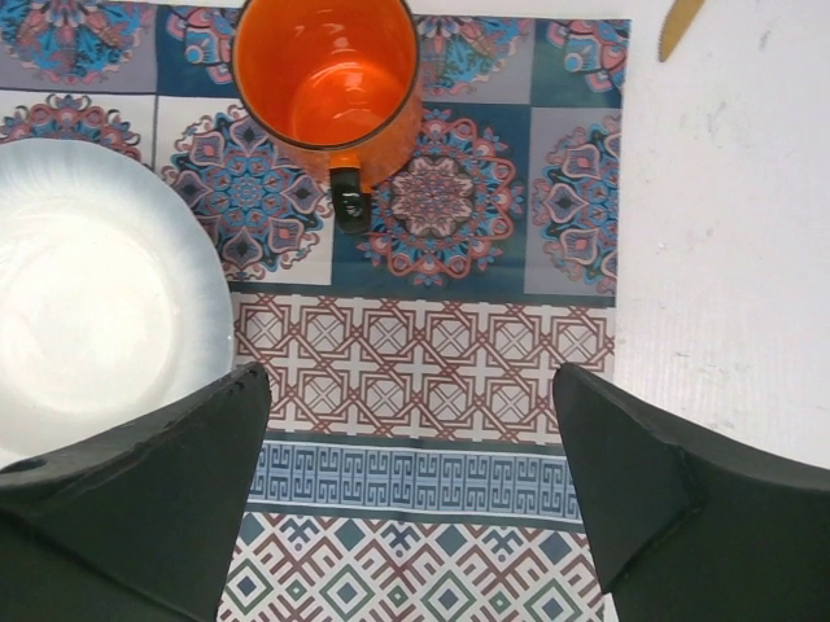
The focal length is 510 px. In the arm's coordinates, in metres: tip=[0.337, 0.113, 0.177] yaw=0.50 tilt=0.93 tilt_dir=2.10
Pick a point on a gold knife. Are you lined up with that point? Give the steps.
Gold knife: at (672, 35)
Spot straight below the gripper: (423, 356)
Gap right in the image ≈ 0.151 m
Gap up in the image ≈ 0.197 m
Image right, in the arm's axes = (cos(yaw), sin(yaw)) = (cos(0.50), sin(0.50)) = (0.878, 0.479)
Image up, in the arm's axes = (-sin(yaw), cos(yaw)) = (-0.479, 0.878)
Move = gap right * image right + gap up * image up = 0.151 * (0.878, 0.479) + 0.197 * (-0.479, 0.878) = (0.038, 0.245) m
New position = tip + move = (0.337, 0.113) + (0.038, 0.245) = (0.375, 0.358) m
Length of the move = sqrt(0.038^2 + 0.245^2) = 0.248 m
Lined up (within 0.02 m)? 0.248 >= 0.02, so no
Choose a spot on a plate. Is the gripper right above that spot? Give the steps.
Plate: at (117, 314)
Spot straight below the gripper: (423, 356)
Gap right in the image ≈ -0.185 m
Gap up in the image ≈ 0.024 m
Image right, in the arm's axes = (cos(yaw), sin(yaw)) = (cos(0.50), sin(0.50)) = (0.878, 0.479)
Image up, in the arm's axes = (-sin(yaw), cos(yaw)) = (-0.479, 0.878)
Move = gap right * image right + gap up * image up = -0.185 * (0.878, 0.479) + 0.024 * (-0.479, 0.878) = (-0.174, -0.068) m
New position = tip + move = (0.337, 0.113) + (-0.174, -0.068) = (0.163, 0.045) m
Length of the move = sqrt((-0.174)^2 + (-0.068)^2) = 0.187 m
Lined up (within 0.02 m)? 0.187 >= 0.02, so no
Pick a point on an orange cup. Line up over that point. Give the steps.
Orange cup: at (324, 70)
Spot straight below the gripper: (423, 356)
Gap right in the image ≈ -0.061 m
Gap up in the image ≈ 0.169 m
Image right, in the arm's axes = (cos(yaw), sin(yaw)) = (cos(0.50), sin(0.50)) = (0.878, 0.479)
Image up, in the arm's axes = (-sin(yaw), cos(yaw)) = (-0.479, 0.878)
Move = gap right * image right + gap up * image up = -0.061 * (0.878, 0.479) + 0.169 * (-0.479, 0.878) = (-0.135, 0.119) m
New position = tip + move = (0.337, 0.113) + (-0.135, 0.119) = (0.202, 0.232) m
Length of the move = sqrt((-0.135)^2 + 0.119^2) = 0.180 m
Lined up before the move (within 0.02 m)? 0.180 >= 0.02, so no
